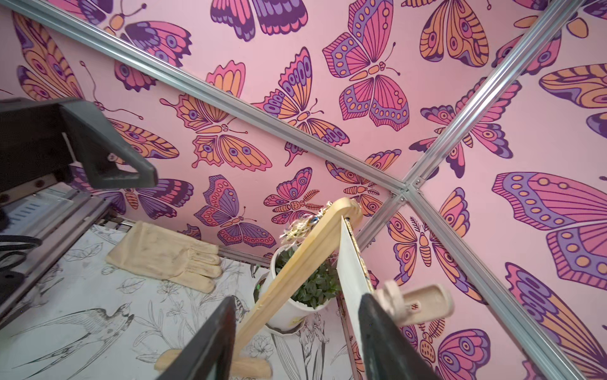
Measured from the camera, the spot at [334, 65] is 17.8 inches away.
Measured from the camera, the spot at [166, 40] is 16.0 inches away.
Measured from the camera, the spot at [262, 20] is 16.0 inches away.
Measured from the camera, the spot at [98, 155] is 6.7 inches away.
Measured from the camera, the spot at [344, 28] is 16.6 inches away.
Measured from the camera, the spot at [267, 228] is 26.4 inches away.
